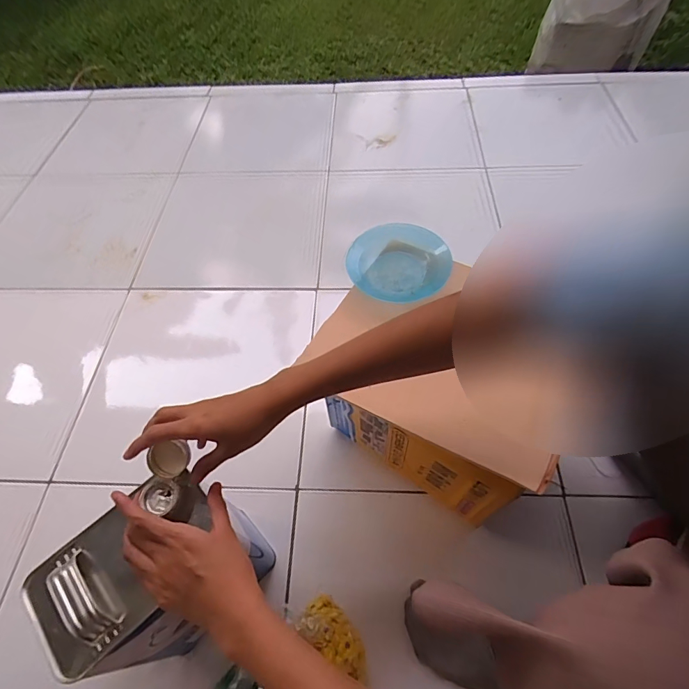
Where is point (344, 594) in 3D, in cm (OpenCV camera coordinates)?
(0.0, 33.9, 56.1)

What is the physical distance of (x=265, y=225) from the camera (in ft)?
3.90

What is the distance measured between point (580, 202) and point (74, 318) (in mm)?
1324

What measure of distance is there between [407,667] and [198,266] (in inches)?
44.89

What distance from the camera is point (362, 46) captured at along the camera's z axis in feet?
5.93

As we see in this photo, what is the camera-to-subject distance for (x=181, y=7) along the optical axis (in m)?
2.06

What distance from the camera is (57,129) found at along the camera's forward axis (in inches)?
54.80

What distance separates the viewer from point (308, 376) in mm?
357

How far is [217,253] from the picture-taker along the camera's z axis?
4.147 ft

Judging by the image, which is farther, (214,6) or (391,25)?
(214,6)

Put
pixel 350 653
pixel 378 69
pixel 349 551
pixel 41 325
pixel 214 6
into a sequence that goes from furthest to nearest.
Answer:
pixel 214 6, pixel 378 69, pixel 41 325, pixel 349 551, pixel 350 653

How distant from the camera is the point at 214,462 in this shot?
0.38 meters

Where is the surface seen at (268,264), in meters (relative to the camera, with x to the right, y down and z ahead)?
(-0.243, -0.254, 1.320)

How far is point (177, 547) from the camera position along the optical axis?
34.9cm

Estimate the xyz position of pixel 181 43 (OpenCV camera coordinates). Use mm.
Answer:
(-729, -1345, 1850)

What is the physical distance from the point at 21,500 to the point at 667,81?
184.5cm

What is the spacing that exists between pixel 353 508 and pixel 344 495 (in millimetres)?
22

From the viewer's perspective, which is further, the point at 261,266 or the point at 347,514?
the point at 261,266

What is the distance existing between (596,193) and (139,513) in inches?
53.78

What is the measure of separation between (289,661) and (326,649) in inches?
8.50

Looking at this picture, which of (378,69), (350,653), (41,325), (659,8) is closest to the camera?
(350,653)

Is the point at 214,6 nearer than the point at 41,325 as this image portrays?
No

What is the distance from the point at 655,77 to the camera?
3.943 ft
